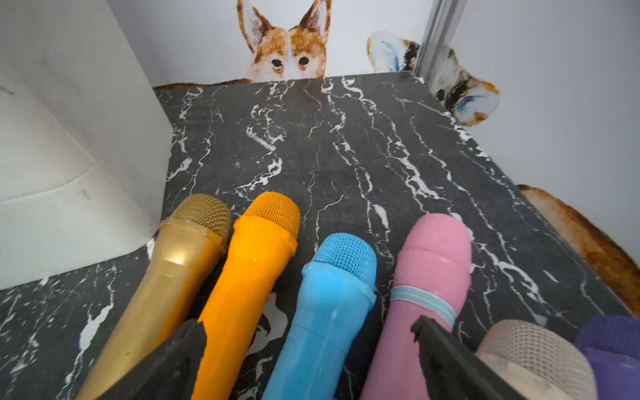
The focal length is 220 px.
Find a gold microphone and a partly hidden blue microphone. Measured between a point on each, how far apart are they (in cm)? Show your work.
Gold microphone: at (190, 247), depth ~ 15.1 cm
Partly hidden blue microphone: at (336, 296), depth ~ 12.6 cm
Difference in the image plane ~ 9.8 cm
Depth difference = 15.1 - 12.6 = 2.5 cm
Distance = sqrt(difference in the image plane**2 + depth difference**2) = sqrt(9.8**2 + 2.5**2) = 10.1 cm
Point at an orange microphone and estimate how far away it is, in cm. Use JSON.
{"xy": [263, 245], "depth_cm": 14.6}
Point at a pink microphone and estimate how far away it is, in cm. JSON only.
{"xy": [432, 279], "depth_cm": 13.6}
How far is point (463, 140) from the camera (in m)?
0.28
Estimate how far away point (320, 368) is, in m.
0.11
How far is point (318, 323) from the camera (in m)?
0.12
